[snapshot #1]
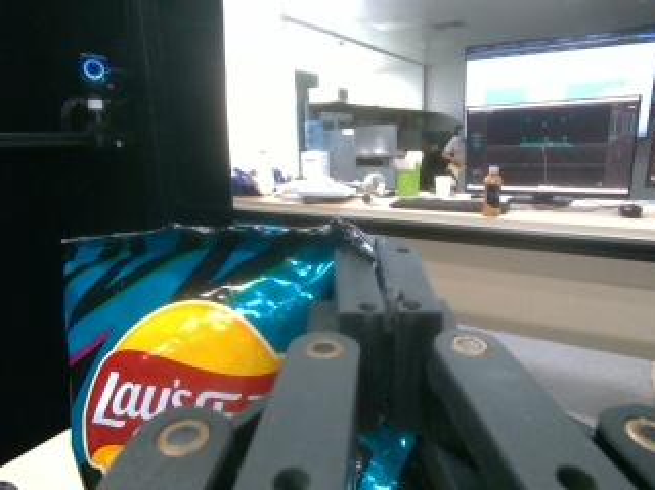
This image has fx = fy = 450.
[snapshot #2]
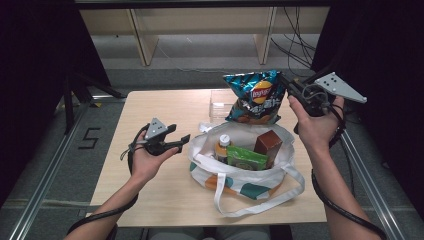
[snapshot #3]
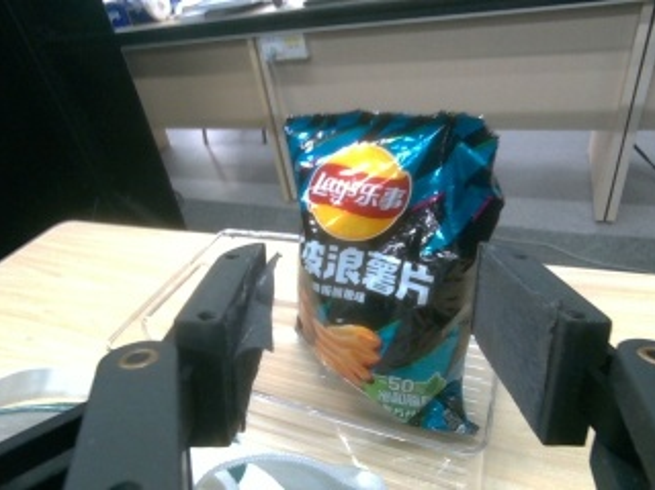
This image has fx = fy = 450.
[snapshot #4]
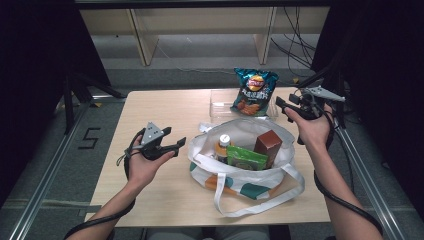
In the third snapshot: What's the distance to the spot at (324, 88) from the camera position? 1.6 m
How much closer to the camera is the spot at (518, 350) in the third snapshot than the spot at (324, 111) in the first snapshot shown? 4.5 m
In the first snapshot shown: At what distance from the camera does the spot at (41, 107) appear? 1.3 m
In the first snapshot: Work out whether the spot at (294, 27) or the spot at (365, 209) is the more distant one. The spot at (294, 27)
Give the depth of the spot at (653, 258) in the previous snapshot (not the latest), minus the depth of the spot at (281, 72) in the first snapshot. -2.6 m
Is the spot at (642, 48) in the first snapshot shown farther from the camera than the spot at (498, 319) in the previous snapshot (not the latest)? Yes
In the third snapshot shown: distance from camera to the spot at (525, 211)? 1.6 m
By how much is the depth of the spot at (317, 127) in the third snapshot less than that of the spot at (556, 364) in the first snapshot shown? 1.7 m
